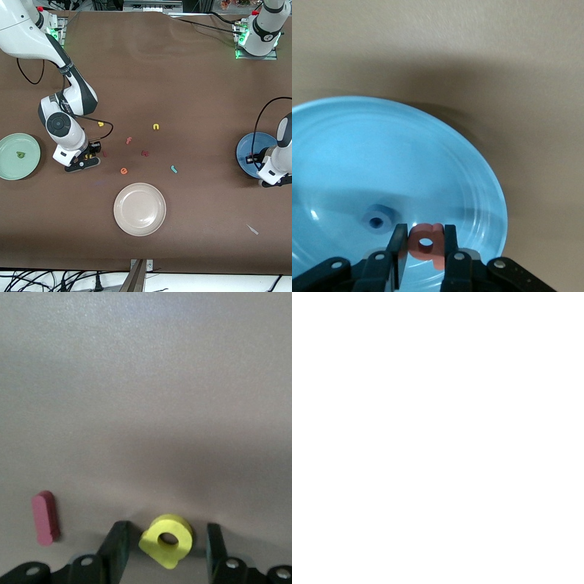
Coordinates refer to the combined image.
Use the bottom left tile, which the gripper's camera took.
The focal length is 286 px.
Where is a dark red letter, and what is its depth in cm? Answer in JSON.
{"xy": [45, 517], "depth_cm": 14.9}
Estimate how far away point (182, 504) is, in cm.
15.3
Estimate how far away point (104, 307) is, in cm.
13.8
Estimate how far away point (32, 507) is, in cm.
15.6
